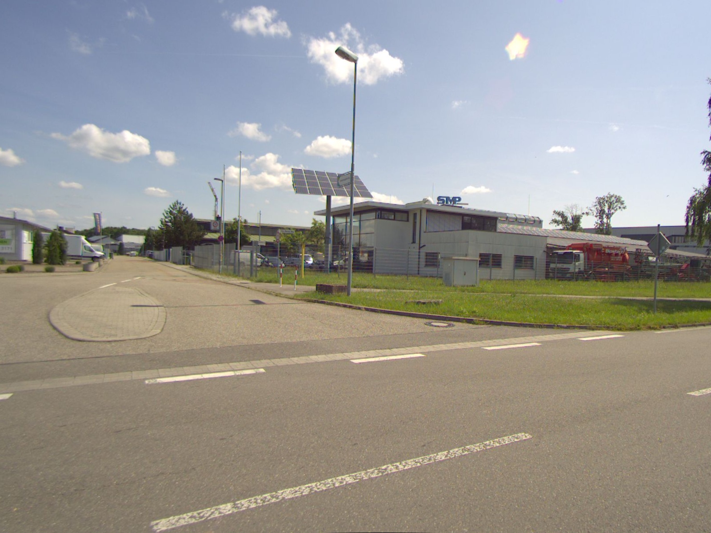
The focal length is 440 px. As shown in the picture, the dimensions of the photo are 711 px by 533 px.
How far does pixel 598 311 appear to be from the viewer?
13.4m

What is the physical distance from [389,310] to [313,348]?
16.1 feet

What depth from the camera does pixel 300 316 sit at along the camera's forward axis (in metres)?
11.3

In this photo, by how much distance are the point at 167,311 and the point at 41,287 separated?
712cm

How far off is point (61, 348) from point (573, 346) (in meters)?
9.29

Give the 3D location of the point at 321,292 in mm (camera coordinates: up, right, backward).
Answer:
(-864, -1152, -15341)

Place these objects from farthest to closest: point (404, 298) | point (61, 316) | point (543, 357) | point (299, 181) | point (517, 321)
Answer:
point (299, 181), point (404, 298), point (517, 321), point (61, 316), point (543, 357)

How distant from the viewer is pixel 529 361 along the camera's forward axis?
7.19 m

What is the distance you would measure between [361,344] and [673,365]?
17.7 feet

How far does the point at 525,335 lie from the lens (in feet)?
32.9

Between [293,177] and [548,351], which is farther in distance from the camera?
[293,177]

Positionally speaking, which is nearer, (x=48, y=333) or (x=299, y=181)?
(x=48, y=333)

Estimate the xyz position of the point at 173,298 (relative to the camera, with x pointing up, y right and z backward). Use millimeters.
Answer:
(-956, -5638, -14073)

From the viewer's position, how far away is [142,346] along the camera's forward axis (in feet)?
25.7

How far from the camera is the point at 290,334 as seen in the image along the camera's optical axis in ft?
29.9

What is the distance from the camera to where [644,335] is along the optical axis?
10198 millimetres

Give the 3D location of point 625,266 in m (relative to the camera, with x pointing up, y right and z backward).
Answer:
(0.05, 28.00, -43.61)

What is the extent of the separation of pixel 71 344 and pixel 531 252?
40539 millimetres

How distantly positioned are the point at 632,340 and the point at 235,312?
31.7 feet

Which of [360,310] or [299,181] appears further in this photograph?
[299,181]

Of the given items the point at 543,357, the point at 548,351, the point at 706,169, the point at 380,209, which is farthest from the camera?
the point at 380,209

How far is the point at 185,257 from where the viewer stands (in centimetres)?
5338

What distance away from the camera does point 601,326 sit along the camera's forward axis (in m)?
11.5
